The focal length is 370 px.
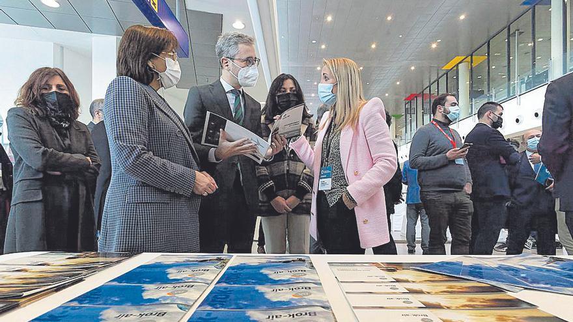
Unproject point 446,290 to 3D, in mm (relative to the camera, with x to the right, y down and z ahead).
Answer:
(267, 217, 622)

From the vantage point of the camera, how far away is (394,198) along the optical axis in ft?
11.6

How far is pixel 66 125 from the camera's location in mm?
2023

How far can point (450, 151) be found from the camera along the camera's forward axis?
2592mm

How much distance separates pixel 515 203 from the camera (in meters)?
3.48

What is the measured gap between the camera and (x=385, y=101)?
1670 centimetres

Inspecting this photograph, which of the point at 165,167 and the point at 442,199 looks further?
the point at 442,199

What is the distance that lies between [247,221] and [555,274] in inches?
46.1

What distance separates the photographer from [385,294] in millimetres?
599

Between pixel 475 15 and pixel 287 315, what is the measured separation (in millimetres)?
10237

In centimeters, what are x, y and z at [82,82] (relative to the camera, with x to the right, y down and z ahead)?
(-377, -144, 686)

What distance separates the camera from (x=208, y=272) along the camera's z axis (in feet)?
2.40

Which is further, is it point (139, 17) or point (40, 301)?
point (139, 17)

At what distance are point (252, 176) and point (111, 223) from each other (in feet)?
2.21

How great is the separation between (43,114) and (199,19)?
3.98m

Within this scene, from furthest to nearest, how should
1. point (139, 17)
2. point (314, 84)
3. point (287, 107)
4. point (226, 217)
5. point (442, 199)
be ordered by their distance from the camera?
point (314, 84), point (139, 17), point (442, 199), point (287, 107), point (226, 217)

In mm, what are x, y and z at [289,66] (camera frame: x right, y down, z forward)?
(93, -2985, 11750)

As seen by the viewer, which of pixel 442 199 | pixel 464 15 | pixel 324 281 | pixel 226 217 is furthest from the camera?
pixel 464 15

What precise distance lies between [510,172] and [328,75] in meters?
2.70

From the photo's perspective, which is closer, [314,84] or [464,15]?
[464,15]

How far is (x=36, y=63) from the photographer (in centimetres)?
643

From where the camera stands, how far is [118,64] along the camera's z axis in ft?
4.41

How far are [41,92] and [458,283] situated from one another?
2114mm
